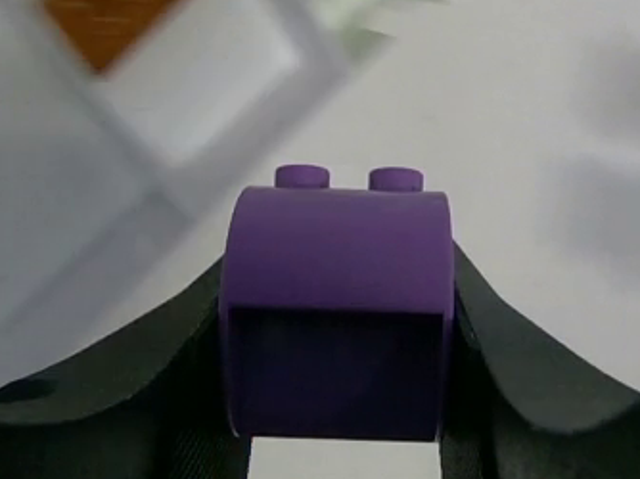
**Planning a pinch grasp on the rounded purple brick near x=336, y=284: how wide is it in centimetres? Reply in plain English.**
That'd be about 3.1 cm.

